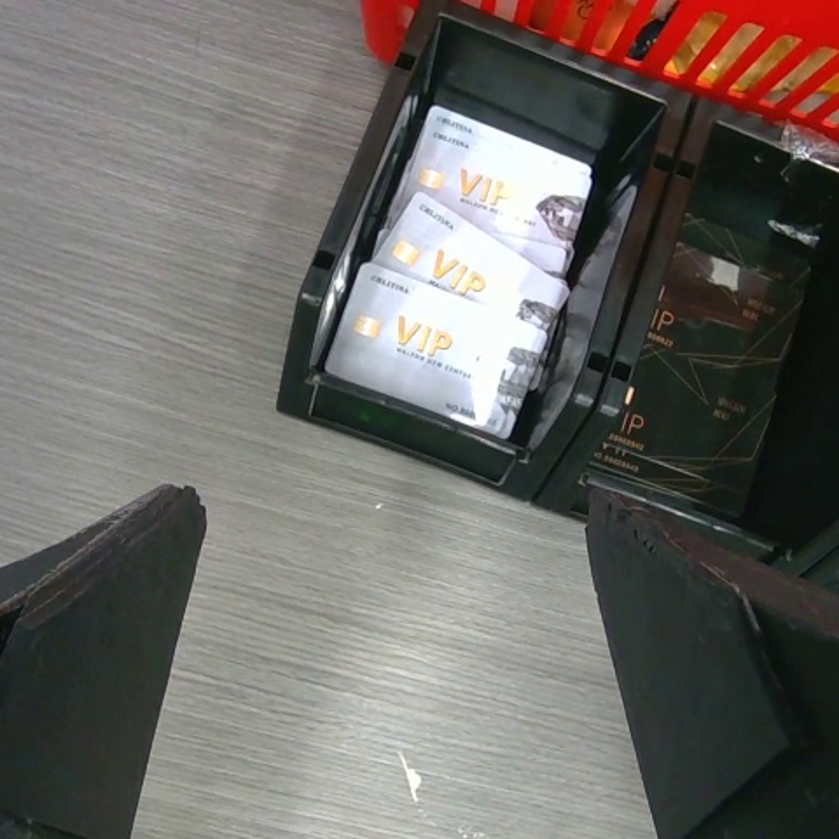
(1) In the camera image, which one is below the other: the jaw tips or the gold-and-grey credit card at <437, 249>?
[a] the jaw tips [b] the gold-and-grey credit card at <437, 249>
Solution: a
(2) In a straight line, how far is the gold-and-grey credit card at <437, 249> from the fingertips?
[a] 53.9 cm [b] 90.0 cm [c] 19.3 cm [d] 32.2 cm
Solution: c
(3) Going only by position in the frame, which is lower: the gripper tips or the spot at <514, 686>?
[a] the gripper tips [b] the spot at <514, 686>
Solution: b
